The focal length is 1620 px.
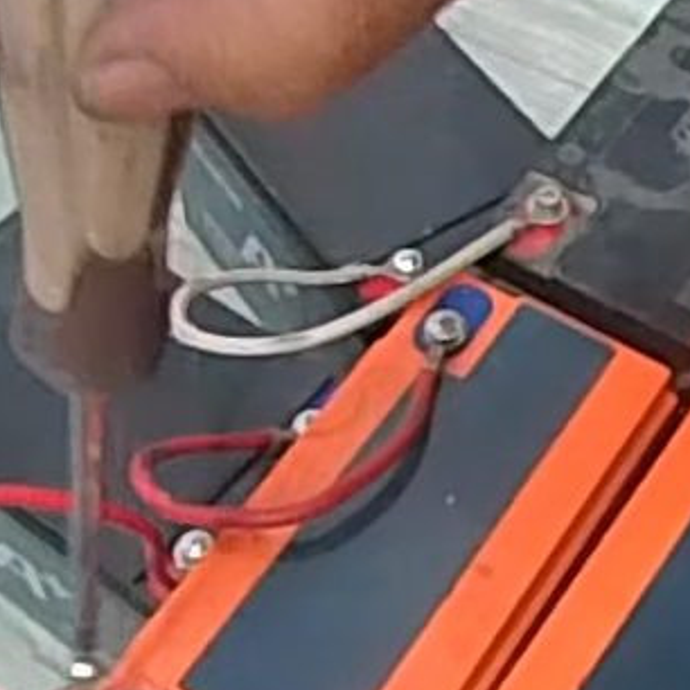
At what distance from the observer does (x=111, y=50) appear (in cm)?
20.9

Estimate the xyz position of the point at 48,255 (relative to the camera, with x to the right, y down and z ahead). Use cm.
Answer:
(-4.7, -1.4, 25.7)

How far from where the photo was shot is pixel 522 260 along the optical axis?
465 millimetres

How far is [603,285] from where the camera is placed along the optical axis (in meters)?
0.457

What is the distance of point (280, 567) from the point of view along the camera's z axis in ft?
1.346

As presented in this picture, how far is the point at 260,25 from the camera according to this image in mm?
199

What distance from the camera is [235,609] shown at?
1.321 feet

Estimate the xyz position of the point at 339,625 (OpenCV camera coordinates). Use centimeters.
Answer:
(-0.1, 7.0, 40.2)

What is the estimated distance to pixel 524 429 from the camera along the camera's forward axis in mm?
431

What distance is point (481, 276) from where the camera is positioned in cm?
46.1

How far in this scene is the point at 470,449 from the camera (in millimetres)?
427

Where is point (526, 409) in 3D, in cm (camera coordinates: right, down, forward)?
(4.9, 1.7, 43.5)
